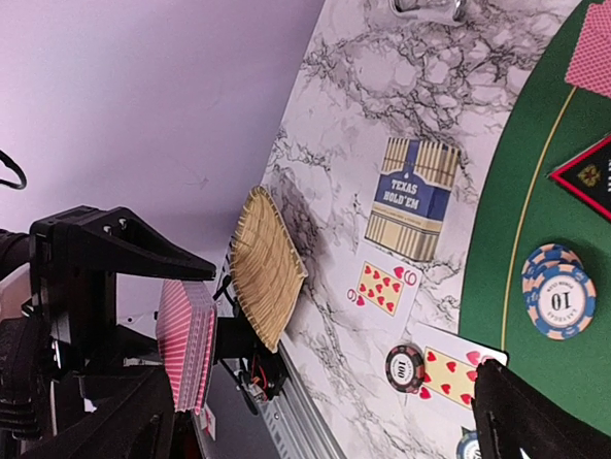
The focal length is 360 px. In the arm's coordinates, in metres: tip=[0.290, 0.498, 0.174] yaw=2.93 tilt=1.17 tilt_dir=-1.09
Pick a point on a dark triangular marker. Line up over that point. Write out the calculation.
Dark triangular marker: pixel (601, 176)
Where the gripper would land: (541, 339)
Gap right in the image ≈ 0.057 m
Gap up in the image ≈ 0.083 m
Image right, in the arm's axes = (cos(yaw), sin(yaw)) = (cos(2.93), sin(2.93)) = (-0.978, 0.210)
Image up, in the arm's axes = (-sin(yaw), cos(yaw)) = (-0.210, -0.978)
Move = gap right × image right + gap up × image up = 0.057 × (-0.978, 0.210) + 0.083 × (-0.210, -0.978) = (-0.073, -0.069) m
Target = tip + move = (0.290, 0.498) + (-0.073, -0.069) = (0.217, 0.429) m
Length of the move = √((-0.073)² + (-0.069)²) = 0.100 m
Lined up to begin with (within 0.02 m)? 0.100 ≥ 0.02, so no
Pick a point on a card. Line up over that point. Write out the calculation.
Card: pixel (451, 359)
Where the gripper would land: (541, 339)
Gap right in the image ≈ -0.071 m
Gap up in the image ≈ -0.010 m
Image right, in the arm's axes = (cos(yaw), sin(yaw)) = (cos(2.93), sin(2.93)) = (-0.978, 0.210)
Image up, in the arm's axes = (-sin(yaw), cos(yaw)) = (-0.210, -0.978)
Move = gap right × image right + gap up × image up = -0.071 × (-0.978, 0.210) + (-0.010) × (-0.210, -0.978) = (0.072, -0.005) m
Target = tip + move = (0.290, 0.498) + (0.072, -0.005) = (0.362, 0.493) m
Length of the move = √(0.072² + (-0.005)²) = 0.072 m
Lined up to begin with (within 0.02 m)? 0.072 ≥ 0.02, so no
